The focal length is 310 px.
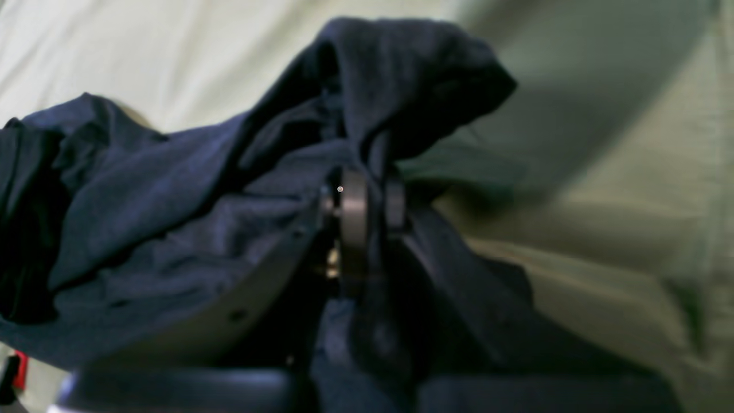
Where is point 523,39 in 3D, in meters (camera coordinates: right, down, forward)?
(0.081, -0.086, 0.161)

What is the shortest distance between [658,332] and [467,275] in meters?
0.12

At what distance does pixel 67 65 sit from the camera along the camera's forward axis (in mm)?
276

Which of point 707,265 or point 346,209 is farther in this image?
point 707,265

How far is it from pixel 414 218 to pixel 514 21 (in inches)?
5.56

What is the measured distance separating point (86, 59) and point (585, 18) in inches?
14.63

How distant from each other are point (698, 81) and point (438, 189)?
0.12m

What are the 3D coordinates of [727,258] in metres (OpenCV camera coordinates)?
(0.146, 0.021, 0.125)

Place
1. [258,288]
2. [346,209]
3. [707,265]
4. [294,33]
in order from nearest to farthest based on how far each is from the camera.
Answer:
1. [258,288]
2. [346,209]
3. [707,265]
4. [294,33]

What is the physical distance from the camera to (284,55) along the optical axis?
205mm

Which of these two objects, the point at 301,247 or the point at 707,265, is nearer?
the point at 301,247

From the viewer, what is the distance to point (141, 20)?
0.840 ft

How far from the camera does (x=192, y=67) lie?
0.23 meters

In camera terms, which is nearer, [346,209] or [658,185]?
[346,209]

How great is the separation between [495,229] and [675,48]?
0.11 meters

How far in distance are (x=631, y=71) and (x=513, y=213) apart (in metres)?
0.08

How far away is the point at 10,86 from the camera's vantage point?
0.978ft

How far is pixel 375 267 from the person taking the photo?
9.5 centimetres

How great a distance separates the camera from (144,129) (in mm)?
227

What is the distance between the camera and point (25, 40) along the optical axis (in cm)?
30.5

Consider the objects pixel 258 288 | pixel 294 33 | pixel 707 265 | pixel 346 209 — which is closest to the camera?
pixel 258 288

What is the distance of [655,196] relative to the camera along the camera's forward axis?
137mm

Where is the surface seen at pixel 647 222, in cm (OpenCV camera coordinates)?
(12.3, 0.7, 13.7)
